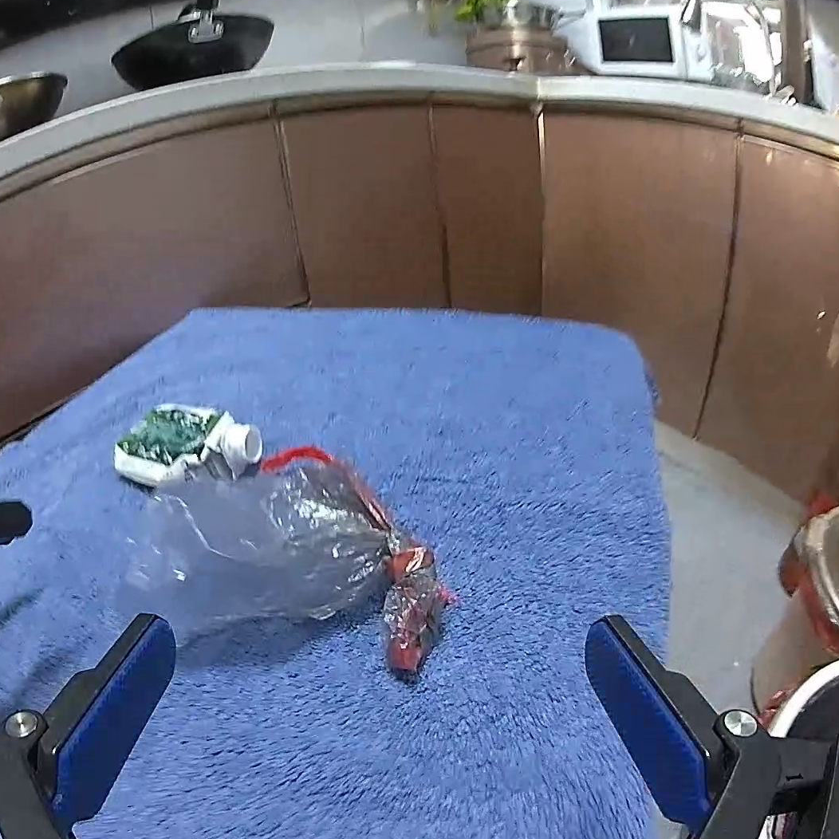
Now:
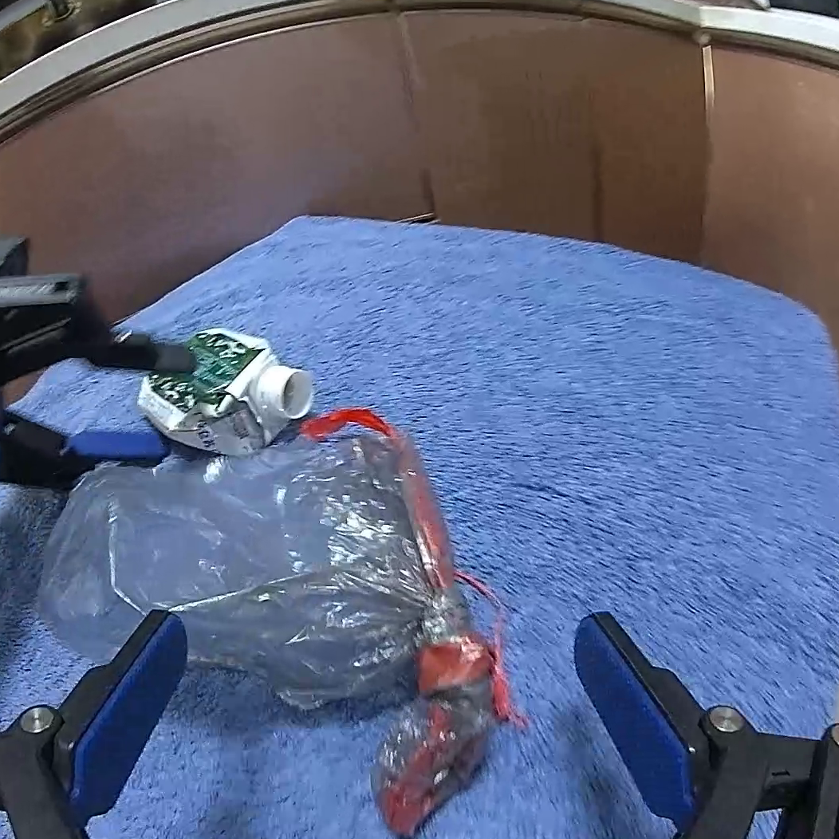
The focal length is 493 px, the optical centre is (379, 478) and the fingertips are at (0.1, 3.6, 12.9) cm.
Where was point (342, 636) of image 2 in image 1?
[341, 563]
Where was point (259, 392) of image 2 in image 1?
[227, 444]
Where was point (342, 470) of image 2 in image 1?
[299, 488]
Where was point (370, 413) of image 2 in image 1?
[310, 449]
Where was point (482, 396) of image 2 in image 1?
[381, 432]
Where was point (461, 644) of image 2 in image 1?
[413, 549]
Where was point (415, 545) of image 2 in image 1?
[368, 513]
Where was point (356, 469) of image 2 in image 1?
[307, 487]
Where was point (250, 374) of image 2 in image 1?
[218, 432]
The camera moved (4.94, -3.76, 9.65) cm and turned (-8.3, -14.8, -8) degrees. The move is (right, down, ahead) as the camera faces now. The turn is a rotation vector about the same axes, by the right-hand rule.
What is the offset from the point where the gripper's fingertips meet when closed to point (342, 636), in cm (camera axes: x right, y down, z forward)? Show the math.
In image 1: (341, 563)
Lens distortion: small
With the camera's turn undone = (341, 563) rotated by (8.3, 14.8, 8) degrees = (462, 494)
Disparity in y = 494 - 636 = -142 px
Pixels from centre = 494 - 478 = 16 px
Depth = (focal length * move down - pixels from centre * move ahead) / disparity = (493 * (-3.76) - 16 * 9.65) / (-142) = (-1853.68 - 154.4) / (-142) = -2008.08 / (-142) = 14.1 cm
Right of the camera ~ -1.1 cm
Down from the camera ~ 4.7 cm
Offset = (right, down, depth) - fingertips = (-1.1, 4.7, 14.1) - (0.1, 3.6, 12.9) = (-1.2, 1.1, 1.2) cm
Between the fingers? maybe
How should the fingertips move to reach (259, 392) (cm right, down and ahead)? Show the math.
In image 1: (227, 444)
Lens distortion: small
With the camera's turn undone = (227, 444) rotated by (8.3, 14.8, 8) degrees = (368, 362)
Disparity in x = 368 - 259 = 109 px
Pixels from centre = 368 - 379 = -11 px
Depth = (focal length * move right - pixels from centre * move ahead) / disparity = (493 * 4.94 - (-11) * 9.65) / 109 = (2435.42 - (-106.15)) / 109 = 2541.57 / 109 = 23.3 cm
Right of the camera ~ -5.8 cm
Down from the camera ~ -4.2 cm
Offset = (right, down, depth) - fingertips = (-5.8, -4.2, 23.3) - (0.1, 3.6, 12.9) = (-5.9, -7.8, 10.4) cm
Between the fingers? no
